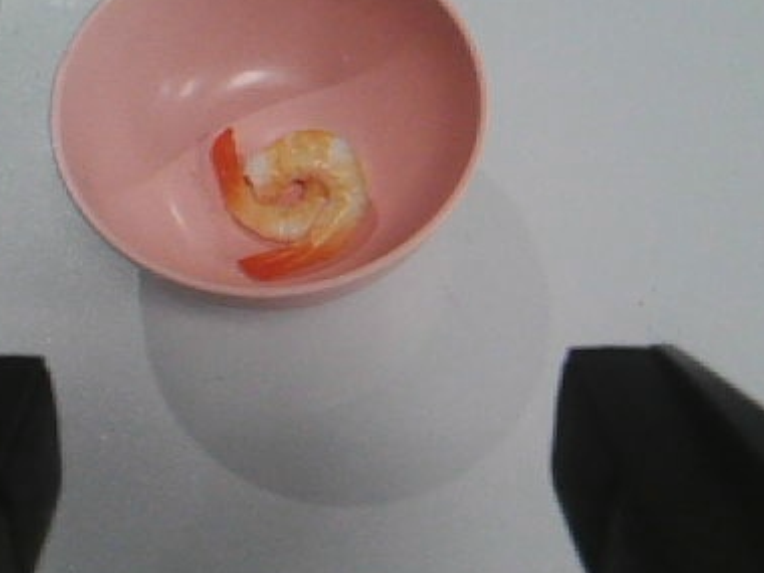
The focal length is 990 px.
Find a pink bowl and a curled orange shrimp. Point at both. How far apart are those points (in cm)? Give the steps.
Pink bowl: at (262, 33), depth ~ 35.9 cm
Curled orange shrimp: at (298, 194), depth ~ 33.8 cm
Gap across the image ~ 5.9 cm
Depth gap = 35.9 - 33.8 = 2.1 cm
Total distance = sqrt(gap across the image**2 + depth gap**2) = sqrt(5.9**2 + 2.1**2) = 6.3 cm
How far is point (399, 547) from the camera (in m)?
0.296
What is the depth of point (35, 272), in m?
0.346
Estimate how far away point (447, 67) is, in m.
0.324
